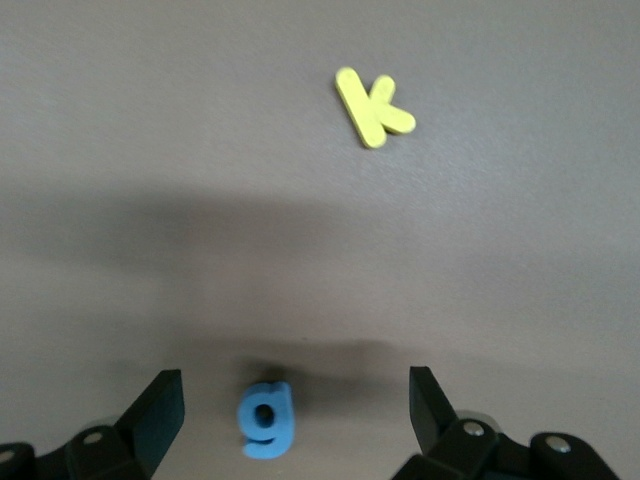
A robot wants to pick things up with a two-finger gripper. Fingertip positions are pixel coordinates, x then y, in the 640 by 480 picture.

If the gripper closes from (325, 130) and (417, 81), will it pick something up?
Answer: Yes

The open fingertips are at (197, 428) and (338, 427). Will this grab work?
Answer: Yes

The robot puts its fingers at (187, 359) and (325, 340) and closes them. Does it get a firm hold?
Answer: No

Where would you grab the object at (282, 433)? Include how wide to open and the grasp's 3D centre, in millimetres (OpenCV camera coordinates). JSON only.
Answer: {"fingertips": [[218, 421], [318, 413]], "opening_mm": 45, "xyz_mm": [-24, 80, 174]}

